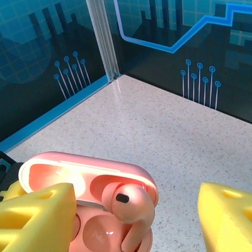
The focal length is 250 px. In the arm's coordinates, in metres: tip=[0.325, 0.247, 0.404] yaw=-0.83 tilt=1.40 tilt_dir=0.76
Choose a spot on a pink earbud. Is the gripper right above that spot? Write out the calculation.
Pink earbud: at (130, 200)
Spot straight below the gripper: (140, 209)
Error right in the picture ≈ -0.004 m
Error up in the picture ≈ 0.002 m
Picture right, in the arm's axes = (cos(yaw), sin(yaw)) = (cos(-0.83), sin(-0.83)) = (0.675, -0.738)
Picture up, in the arm's axes = (-sin(yaw), cos(yaw)) = (0.738, 0.675)
Move = error right × picture right + error up × picture up = -0.004 × (0.675, -0.738) + 0.002 × (0.738, 0.675) = (-0.001, 0.004) m
Goal = tip + move = (0.325, 0.247) + (-0.001, 0.004) = (0.324, 0.251) m
Length of the move = √((-0.001)² + 0.004²) = 0.004 m
Lined up (within 0.02 m)? 0.004 < 0.02, so yes
